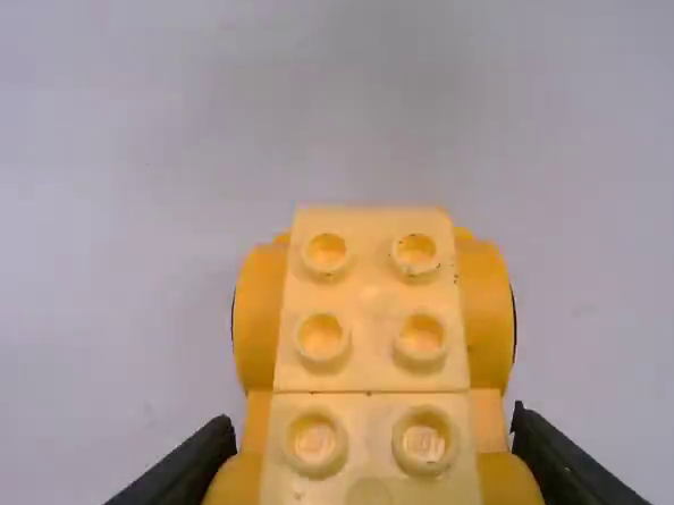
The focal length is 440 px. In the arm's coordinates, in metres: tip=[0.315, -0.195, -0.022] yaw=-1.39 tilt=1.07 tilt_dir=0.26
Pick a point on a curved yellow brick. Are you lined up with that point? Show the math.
Curved yellow brick: pixel (258, 295)
Spot straight below the gripper: (375, 437)
Error right in the image: about -0.020 m
Error up in the image: about 0.023 m
Image right, in the arm's axes = (cos(yaw), sin(yaw)) = (cos(-1.39), sin(-1.39)) = (0.180, -0.984)
Image up, in the arm's axes = (-sin(yaw), cos(yaw)) = (0.984, 0.180)
Move = error right * image right + error up * image up = -0.020 * (0.180, -0.984) + 0.023 * (0.984, 0.180) = (0.019, 0.024) m
Target = tip + move = (0.315, -0.195) + (0.019, 0.024) = (0.334, -0.171) m
Length of the move = sqrt(0.019^2 + 0.024^2) = 0.031 m
Lined up (within 0.02 m)? 0.031 >= 0.02, so no
